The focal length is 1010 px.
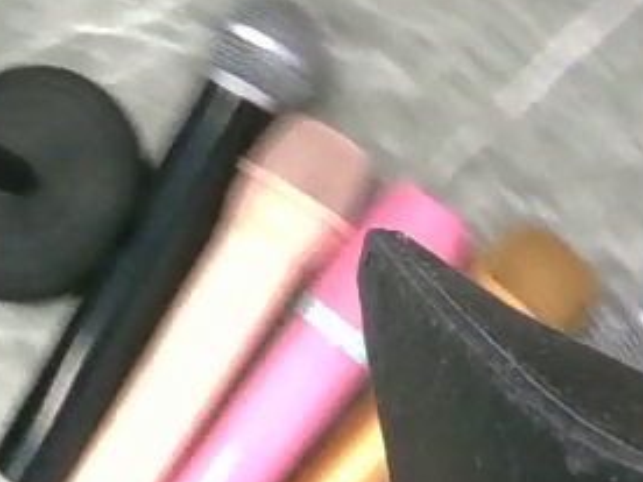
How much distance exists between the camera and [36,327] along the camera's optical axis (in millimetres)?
451

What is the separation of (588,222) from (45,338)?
0.24 m

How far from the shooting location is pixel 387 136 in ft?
1.50

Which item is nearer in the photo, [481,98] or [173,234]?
[173,234]

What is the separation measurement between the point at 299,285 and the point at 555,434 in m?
0.35

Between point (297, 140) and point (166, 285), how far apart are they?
0.08 metres

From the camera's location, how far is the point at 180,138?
1.398 feet

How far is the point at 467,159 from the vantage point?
1.498 feet

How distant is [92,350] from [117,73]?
0.13 meters

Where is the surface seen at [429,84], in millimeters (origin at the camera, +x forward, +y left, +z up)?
(459, -47, 70)

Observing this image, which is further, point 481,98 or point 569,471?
point 481,98

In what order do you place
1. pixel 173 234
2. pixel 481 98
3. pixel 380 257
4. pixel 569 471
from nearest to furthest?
pixel 569 471
pixel 380 257
pixel 173 234
pixel 481 98

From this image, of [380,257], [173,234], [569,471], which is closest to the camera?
[569,471]

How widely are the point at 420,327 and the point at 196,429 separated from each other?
1.037ft

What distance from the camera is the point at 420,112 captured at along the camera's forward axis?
1.504 ft

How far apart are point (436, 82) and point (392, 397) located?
34.2cm

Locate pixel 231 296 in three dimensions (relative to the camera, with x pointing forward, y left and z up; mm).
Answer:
(417, 38, -22)

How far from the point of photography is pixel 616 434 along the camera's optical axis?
0.08m

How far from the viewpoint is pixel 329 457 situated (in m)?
0.42

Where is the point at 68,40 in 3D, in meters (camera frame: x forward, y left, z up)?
(0.463, 0.120, 0.095)

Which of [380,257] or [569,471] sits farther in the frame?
[380,257]

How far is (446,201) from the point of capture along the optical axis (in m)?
0.46

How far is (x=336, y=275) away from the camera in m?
0.42
